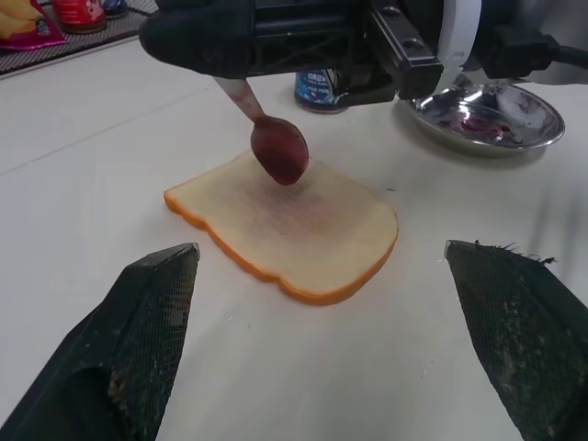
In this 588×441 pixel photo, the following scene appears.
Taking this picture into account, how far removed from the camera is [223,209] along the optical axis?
0.748 ft

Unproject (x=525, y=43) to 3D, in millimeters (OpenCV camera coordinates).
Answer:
(87, -68, 133)

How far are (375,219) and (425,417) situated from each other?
11.4 cm

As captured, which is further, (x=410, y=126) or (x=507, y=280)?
(x=410, y=126)

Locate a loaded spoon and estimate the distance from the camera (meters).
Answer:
(277,148), 0.189 meters

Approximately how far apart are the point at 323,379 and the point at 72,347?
0.411 feet

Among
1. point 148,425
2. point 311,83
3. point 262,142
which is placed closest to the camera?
point 148,425

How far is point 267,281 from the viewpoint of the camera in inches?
7.90

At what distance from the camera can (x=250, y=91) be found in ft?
0.52

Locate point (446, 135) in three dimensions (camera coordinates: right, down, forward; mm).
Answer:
(120, -70, 280)

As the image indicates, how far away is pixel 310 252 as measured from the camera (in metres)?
0.21

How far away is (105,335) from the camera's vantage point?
6.1 cm

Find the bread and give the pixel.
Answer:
(294, 225)

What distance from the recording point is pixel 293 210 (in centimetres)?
22.9

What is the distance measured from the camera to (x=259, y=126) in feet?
0.61

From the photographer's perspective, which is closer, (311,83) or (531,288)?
(531,288)

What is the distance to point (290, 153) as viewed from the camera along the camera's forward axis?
0.19 meters

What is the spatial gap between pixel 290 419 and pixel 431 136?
25.0cm

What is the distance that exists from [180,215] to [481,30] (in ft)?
0.61
